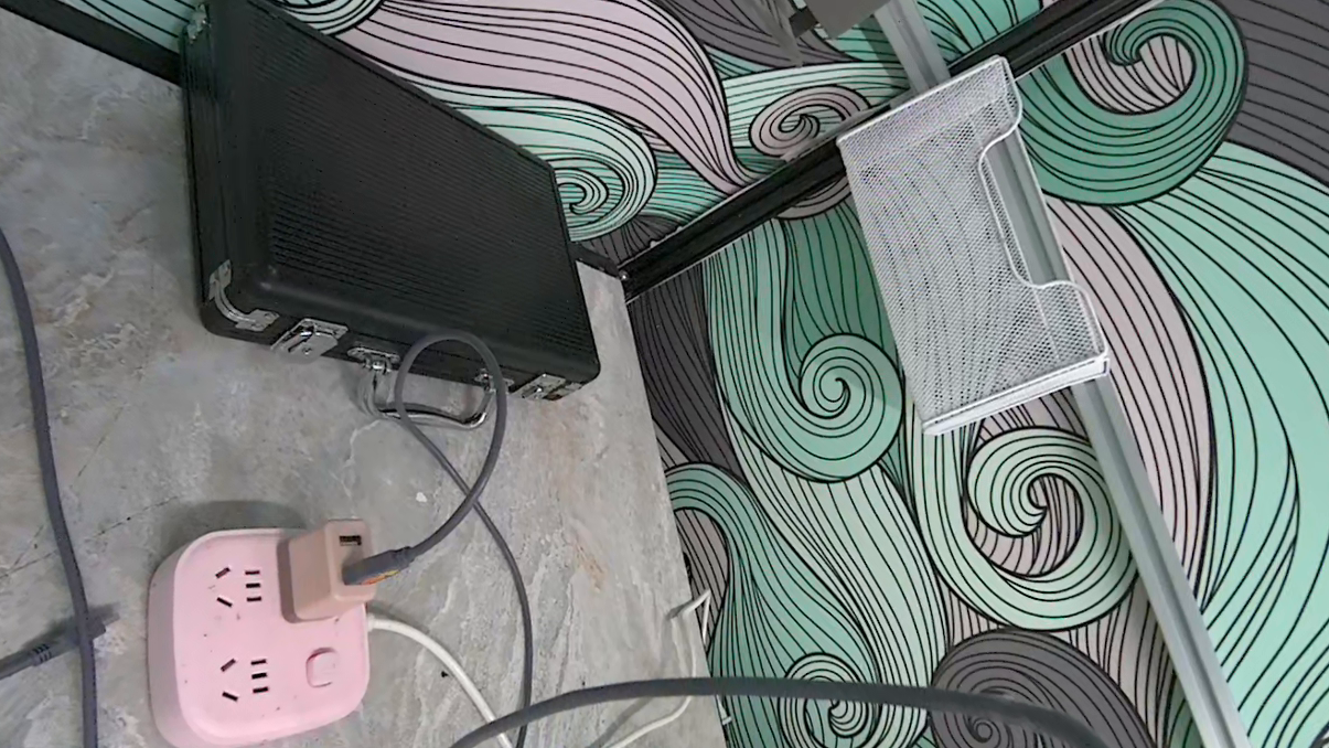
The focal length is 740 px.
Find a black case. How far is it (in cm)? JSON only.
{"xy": [382, 226], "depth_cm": 48.7}
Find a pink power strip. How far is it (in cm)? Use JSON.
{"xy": [257, 673], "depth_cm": 36.4}
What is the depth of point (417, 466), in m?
0.526
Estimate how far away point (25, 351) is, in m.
0.356
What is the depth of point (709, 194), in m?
0.824
